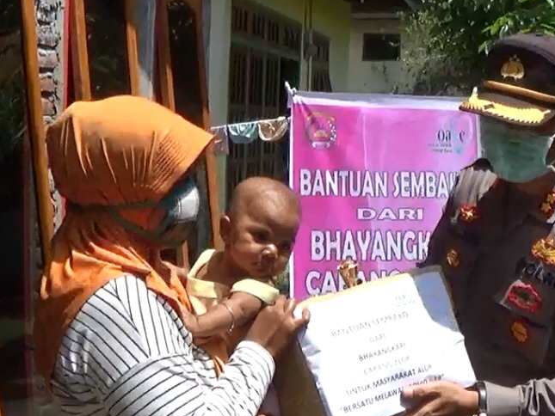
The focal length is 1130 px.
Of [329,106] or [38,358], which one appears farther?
[329,106]

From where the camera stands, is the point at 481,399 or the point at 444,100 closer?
the point at 481,399

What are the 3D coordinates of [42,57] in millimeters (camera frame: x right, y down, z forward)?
(-802, -516, 3941)

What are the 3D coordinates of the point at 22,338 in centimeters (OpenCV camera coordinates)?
(-81, 42, 367)

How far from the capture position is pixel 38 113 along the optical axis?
3.53 metres

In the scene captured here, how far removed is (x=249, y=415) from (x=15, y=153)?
1.77m

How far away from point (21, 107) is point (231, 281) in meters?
1.25

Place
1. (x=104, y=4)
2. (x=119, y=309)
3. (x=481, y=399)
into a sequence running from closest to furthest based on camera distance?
(x=119, y=309) < (x=481, y=399) < (x=104, y=4)

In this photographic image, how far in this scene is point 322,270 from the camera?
15.2 ft

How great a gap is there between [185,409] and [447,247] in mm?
969

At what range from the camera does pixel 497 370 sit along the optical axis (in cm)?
255

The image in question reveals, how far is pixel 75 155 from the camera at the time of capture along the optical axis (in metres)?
2.08

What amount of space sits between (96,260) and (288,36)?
8.75 m

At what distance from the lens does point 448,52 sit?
8.18 meters

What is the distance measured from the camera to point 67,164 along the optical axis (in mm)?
2097

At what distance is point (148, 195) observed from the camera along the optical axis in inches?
82.5

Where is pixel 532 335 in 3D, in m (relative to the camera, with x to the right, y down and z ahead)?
(0.57, 0.29, 2.48)

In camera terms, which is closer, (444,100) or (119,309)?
(119,309)

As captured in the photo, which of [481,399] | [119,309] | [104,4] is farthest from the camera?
[104,4]

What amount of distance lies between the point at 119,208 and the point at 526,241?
95cm

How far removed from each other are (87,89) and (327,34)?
859 cm

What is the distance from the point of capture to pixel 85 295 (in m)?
2.02

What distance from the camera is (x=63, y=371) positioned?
6.73 ft
